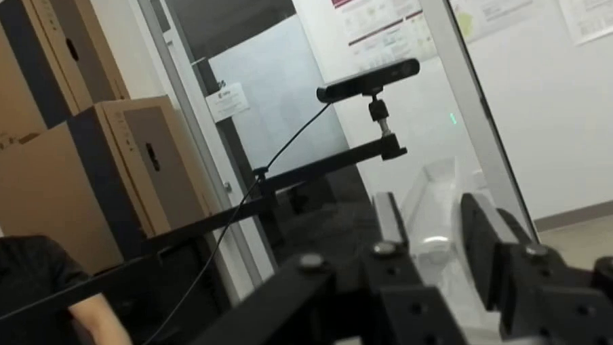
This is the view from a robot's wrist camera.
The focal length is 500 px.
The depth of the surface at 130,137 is 71in.
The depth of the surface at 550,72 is 120in.
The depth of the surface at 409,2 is 123in.
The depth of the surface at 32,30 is 77in.
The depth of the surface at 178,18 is 145in.
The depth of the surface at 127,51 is 90in.
